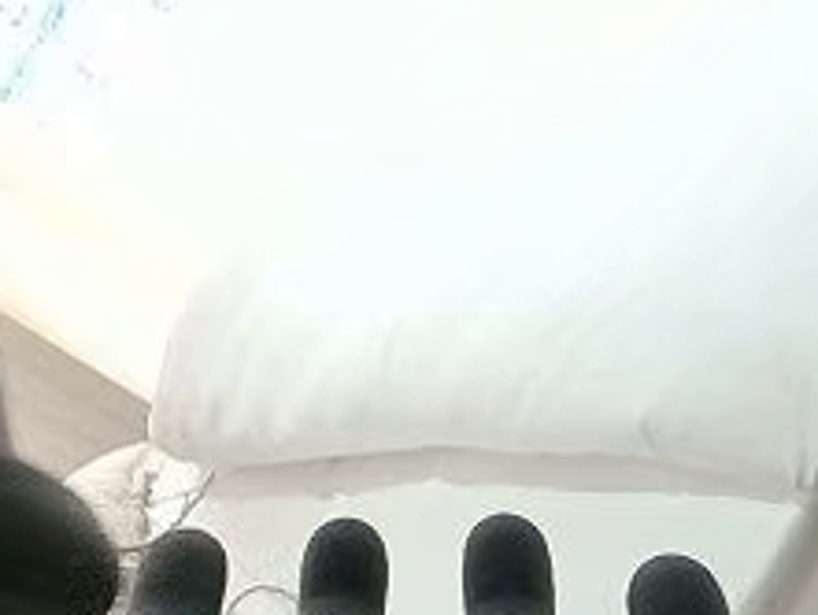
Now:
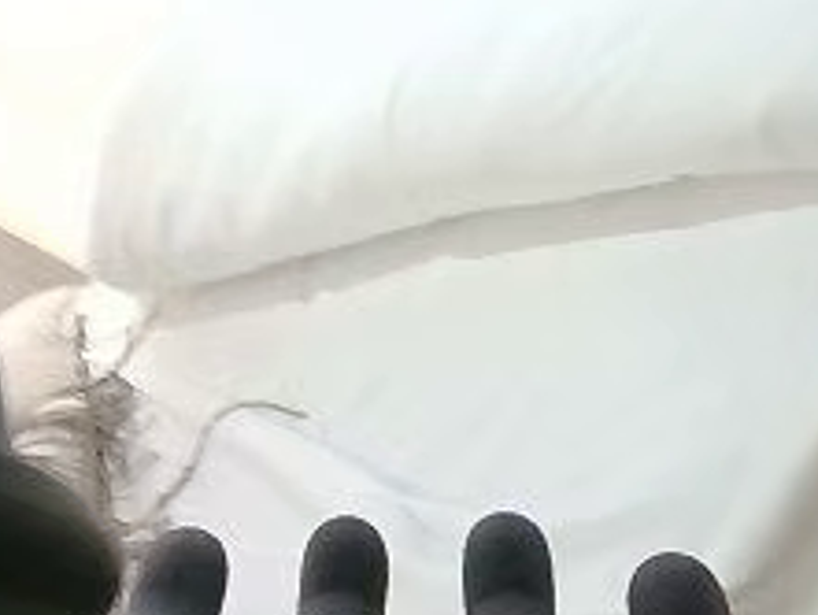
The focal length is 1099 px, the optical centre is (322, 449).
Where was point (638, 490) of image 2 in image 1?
out of view
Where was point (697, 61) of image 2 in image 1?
[602, 366]
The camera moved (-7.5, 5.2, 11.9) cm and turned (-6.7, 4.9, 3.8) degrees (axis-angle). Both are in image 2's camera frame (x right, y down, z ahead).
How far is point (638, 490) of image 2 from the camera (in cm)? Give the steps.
Same point in image 1: out of view, so can't triangulate
Depth by eye ≈ 53.1 cm
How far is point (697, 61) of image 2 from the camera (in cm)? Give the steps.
Same point in image 1: (602, 366)
Lens distortion: small
Corrected for the turn = (602, 366) rotated by (6.7, -4.9, -3.8) degrees = (497, 222)
Parallax in x = 497 - 697 = -200 px
Pixels from centre = 497 - 322 = 175 px
Depth = (focal length · move right - pixels from centre · move ahead) / parallax = (1099 · (-7.5) - 175 · 11.9) / (-200) = (-8242.5 - 2082.5) / (-200) = -10325 / (-200) = 51.6 cm
